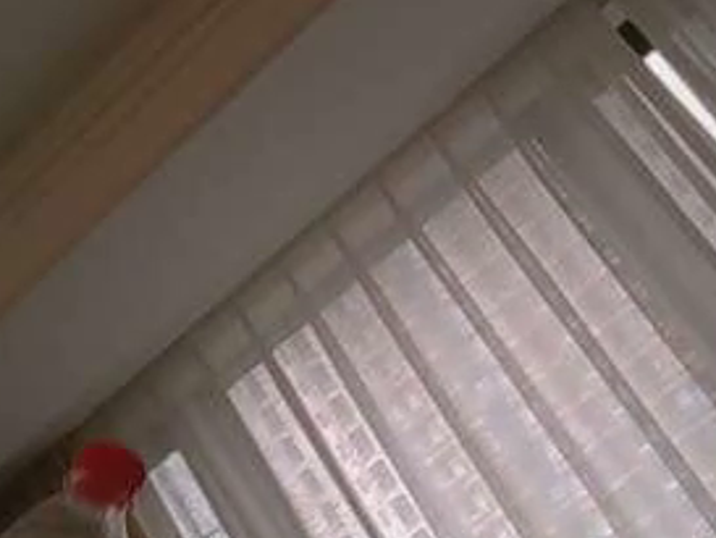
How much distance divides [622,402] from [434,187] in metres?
0.78

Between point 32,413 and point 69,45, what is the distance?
110.6 cm

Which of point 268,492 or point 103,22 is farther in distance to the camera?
point 268,492

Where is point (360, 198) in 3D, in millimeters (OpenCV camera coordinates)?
(11, -195, 2903)

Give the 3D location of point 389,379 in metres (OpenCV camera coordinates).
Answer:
(0.088, 0.300, 2.767)

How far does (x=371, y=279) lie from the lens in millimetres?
2847

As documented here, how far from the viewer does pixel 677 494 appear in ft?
7.81

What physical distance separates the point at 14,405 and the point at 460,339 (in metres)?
1.16

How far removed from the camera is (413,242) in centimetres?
281.0

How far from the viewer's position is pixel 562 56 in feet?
8.93

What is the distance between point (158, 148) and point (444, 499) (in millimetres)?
1175

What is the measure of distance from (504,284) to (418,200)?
1.146 feet

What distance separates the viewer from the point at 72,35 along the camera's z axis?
204.0cm

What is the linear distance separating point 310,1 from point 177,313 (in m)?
1.08

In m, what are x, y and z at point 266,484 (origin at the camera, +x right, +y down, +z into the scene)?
(-0.258, 0.614, 2.905)

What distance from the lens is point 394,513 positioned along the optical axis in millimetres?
2693

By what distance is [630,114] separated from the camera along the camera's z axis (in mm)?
2617

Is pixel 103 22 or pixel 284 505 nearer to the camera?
pixel 103 22

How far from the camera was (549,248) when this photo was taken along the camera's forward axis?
8.665ft

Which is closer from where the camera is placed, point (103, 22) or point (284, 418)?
point (103, 22)

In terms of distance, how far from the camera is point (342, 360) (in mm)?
2844
